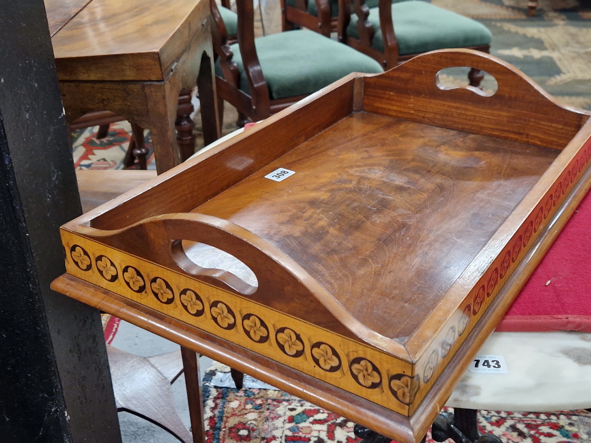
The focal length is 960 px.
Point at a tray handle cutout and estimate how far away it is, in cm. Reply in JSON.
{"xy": [214, 265], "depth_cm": 116.5}
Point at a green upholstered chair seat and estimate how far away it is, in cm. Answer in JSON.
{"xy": [302, 63], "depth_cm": 212.6}
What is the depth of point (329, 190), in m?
1.295
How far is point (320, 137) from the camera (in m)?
1.452
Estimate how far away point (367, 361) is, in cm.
92.4
